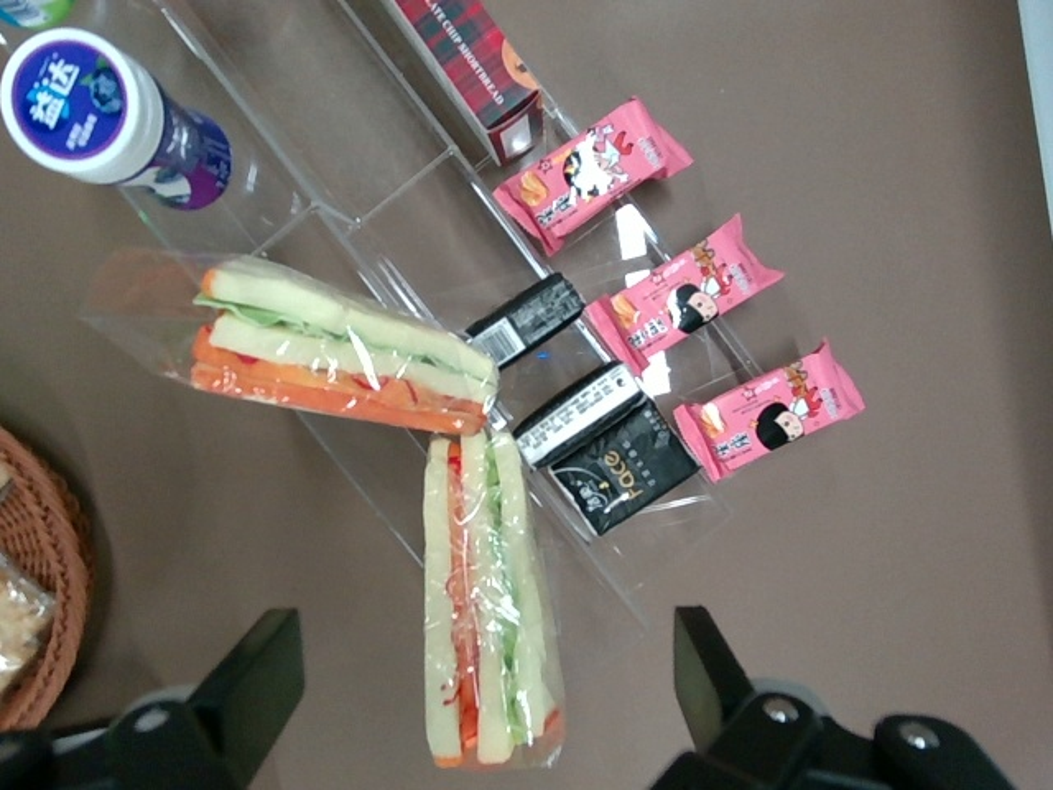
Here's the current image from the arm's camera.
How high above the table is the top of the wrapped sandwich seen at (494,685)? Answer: 25.9 centimetres
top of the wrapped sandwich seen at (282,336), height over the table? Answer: 25.8 centimetres
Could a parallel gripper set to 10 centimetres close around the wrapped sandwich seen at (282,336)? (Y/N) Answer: Y
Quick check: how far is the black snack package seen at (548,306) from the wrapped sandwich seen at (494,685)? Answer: 18.5 centimetres
